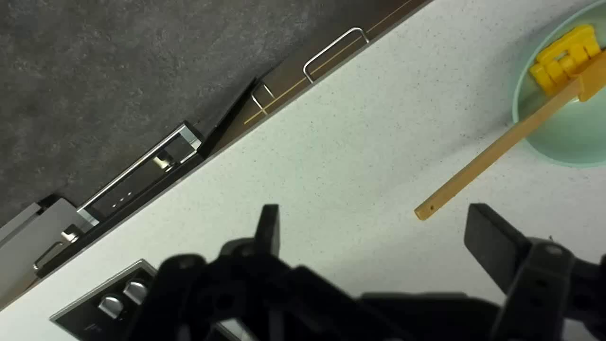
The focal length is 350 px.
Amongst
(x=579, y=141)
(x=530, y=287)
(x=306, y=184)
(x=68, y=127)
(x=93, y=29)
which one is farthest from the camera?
(x=68, y=127)

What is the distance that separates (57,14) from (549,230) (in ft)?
5.480

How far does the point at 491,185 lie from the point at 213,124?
1.219 meters

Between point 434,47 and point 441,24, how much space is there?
0.025 metres

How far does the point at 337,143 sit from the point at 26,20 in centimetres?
151.0

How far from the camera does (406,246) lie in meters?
0.548

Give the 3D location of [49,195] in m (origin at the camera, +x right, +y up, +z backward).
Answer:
(-1.305, -0.126, -1.776)

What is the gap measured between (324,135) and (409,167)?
0.127 metres

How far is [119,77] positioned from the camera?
1.427 m

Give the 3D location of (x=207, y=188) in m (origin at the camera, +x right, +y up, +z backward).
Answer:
(-0.148, -0.027, -0.530)

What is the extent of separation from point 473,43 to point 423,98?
0.080 m

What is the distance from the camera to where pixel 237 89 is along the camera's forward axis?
1.409 metres

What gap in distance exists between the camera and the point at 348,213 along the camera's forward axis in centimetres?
52.8

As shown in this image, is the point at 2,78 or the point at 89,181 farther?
the point at 89,181

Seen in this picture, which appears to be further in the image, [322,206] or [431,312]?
[322,206]

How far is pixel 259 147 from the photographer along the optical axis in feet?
1.595

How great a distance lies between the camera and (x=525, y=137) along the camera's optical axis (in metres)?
0.349

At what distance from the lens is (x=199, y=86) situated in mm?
1416

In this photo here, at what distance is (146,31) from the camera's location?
52.06 inches

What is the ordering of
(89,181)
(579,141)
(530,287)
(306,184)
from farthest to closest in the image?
(89,181) → (306,184) → (579,141) → (530,287)

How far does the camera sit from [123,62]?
4.575ft

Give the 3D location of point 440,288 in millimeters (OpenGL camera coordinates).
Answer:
(229, -197, -583)

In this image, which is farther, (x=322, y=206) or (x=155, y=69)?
(x=155, y=69)
